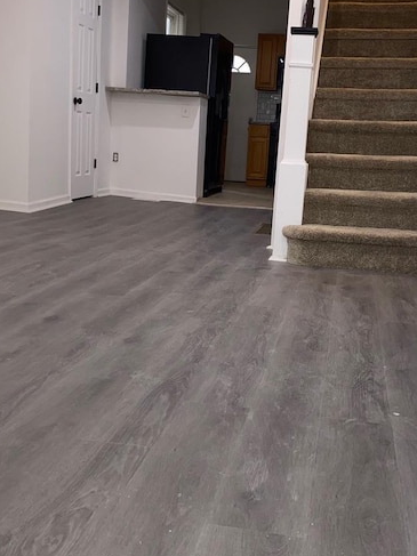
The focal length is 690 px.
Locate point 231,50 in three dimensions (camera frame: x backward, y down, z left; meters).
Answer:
(-8.17, -2.74, -0.28)

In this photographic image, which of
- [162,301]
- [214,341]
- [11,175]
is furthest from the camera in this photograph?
[11,175]

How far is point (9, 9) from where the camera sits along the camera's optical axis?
520cm

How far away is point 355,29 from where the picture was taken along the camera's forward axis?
4942 mm

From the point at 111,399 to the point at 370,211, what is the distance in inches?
99.1

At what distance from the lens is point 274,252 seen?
3.97 meters

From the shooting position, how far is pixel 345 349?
240 centimetres

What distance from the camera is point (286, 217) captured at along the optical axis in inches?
155

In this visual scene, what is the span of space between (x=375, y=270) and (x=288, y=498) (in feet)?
8.25

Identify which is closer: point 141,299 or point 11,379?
point 11,379

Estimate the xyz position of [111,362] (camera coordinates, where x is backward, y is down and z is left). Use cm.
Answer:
(-216, 26, 30)

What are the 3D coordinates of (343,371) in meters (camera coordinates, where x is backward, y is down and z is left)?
(-2.19, 0.30, -0.43)

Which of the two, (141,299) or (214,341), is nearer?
(214,341)

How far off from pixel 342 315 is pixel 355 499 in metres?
1.46

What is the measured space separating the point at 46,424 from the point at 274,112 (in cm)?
888

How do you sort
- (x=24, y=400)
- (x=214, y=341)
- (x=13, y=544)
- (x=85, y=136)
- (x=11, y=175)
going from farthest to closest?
(x=85, y=136) → (x=11, y=175) → (x=214, y=341) → (x=24, y=400) → (x=13, y=544)

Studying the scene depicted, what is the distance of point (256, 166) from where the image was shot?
32.4 ft

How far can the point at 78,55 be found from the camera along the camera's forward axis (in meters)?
6.11

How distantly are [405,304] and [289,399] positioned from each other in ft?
4.36

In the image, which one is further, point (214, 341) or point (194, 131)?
point (194, 131)

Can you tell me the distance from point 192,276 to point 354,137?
1585 millimetres

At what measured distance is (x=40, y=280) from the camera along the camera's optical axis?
3.18 meters

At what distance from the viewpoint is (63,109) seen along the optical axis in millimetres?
5926
